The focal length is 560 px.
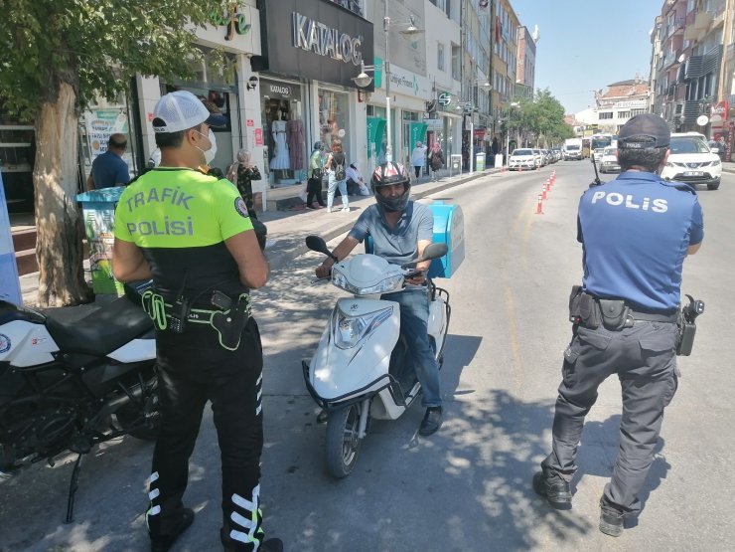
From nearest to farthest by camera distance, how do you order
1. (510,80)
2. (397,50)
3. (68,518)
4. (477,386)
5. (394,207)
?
(68,518) → (394,207) → (477,386) → (397,50) → (510,80)

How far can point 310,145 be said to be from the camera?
59.7 ft

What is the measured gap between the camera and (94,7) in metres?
5.09

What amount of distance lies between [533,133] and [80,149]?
73.8m

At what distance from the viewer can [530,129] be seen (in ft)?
228

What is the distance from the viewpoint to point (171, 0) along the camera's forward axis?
5.66 m

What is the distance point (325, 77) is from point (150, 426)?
51.2 feet

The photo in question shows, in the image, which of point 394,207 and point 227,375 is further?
point 394,207

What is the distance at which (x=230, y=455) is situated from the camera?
2.51 meters

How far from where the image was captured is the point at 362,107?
21422 millimetres

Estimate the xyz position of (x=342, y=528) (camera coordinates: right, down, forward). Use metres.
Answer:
(-0.13, 1.28, 2.86)

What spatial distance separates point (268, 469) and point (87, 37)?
4.60m

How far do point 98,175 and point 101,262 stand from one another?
1453mm

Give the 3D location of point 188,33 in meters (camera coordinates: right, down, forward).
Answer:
(-2.02, -2.74, 6.38)

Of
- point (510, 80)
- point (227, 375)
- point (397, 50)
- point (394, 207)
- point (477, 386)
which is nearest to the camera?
point (227, 375)

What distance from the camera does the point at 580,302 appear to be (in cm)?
280

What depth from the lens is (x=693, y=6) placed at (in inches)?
2231

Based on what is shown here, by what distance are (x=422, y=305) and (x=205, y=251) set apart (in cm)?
180

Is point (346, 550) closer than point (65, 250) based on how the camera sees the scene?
Yes

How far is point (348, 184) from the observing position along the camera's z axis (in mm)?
19500

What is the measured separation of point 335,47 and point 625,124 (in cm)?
1646

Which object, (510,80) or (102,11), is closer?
(102,11)

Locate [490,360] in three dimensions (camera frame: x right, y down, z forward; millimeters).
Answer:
(1098, 756, 5059)
